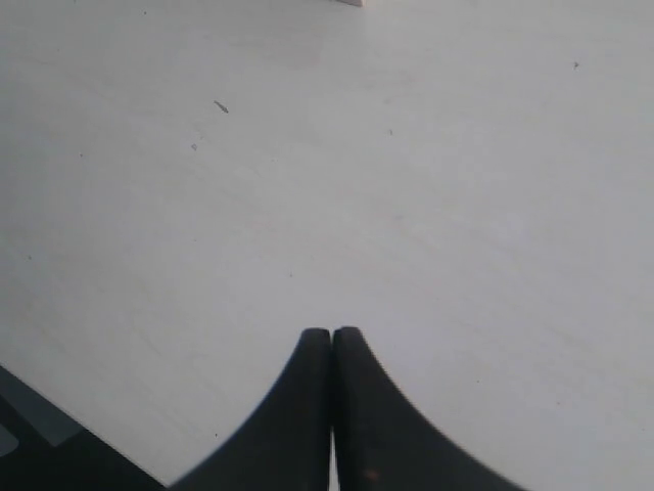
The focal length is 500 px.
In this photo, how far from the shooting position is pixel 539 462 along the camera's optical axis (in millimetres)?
249

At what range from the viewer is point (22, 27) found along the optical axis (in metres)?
0.399

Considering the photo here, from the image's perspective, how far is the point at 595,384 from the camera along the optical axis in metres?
0.250

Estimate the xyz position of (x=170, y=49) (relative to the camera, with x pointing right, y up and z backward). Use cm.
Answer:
(-11.0, 12.5, -35.9)

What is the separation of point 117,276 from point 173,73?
0.475 ft

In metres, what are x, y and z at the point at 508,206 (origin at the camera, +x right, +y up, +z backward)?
(0.101, 0.011, -0.278)

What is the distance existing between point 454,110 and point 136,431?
26.8 cm

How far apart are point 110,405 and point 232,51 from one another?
24.1cm

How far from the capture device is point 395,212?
0.961 feet

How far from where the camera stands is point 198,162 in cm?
33.3

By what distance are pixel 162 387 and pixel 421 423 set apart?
0.263 m

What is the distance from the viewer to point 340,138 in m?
0.312

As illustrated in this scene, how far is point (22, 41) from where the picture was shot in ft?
1.297

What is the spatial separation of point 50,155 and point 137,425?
0.198 metres

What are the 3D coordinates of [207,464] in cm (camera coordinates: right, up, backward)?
(-1.5, -3.1, -6.7)

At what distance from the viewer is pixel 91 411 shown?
314 millimetres

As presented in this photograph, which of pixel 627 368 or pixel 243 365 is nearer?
pixel 627 368

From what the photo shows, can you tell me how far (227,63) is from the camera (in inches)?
13.55

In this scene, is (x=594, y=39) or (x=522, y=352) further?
(x=594, y=39)

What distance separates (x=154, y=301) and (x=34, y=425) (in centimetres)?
24.3

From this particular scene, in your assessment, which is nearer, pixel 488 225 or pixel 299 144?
pixel 488 225
